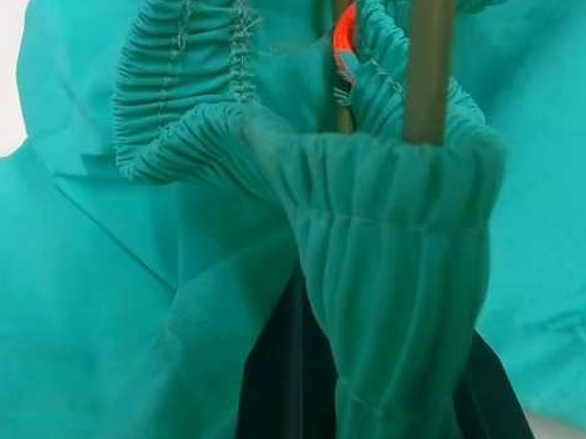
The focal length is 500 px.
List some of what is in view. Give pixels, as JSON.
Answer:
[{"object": "thin wire hanger", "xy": [430, 18]}]

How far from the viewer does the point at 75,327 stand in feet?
0.413

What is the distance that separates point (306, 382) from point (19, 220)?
0.344ft

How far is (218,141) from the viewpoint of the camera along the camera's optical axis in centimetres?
7.5

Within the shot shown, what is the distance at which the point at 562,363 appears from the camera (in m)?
0.115

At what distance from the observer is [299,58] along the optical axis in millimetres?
101

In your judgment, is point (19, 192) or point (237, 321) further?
point (19, 192)

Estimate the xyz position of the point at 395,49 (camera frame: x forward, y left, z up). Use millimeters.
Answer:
(81, -17, 28)

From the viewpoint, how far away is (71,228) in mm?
132

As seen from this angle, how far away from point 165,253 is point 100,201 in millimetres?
23

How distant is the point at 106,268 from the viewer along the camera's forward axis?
128 mm

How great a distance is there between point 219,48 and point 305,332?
59mm

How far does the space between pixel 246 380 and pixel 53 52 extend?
10.4cm

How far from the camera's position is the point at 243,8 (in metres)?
0.099

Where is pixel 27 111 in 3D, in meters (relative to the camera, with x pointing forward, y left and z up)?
(0.137, 0.072, 0.029)

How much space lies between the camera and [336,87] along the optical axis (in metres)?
0.098

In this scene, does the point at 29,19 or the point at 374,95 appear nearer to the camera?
the point at 374,95

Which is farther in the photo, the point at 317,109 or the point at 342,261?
the point at 317,109
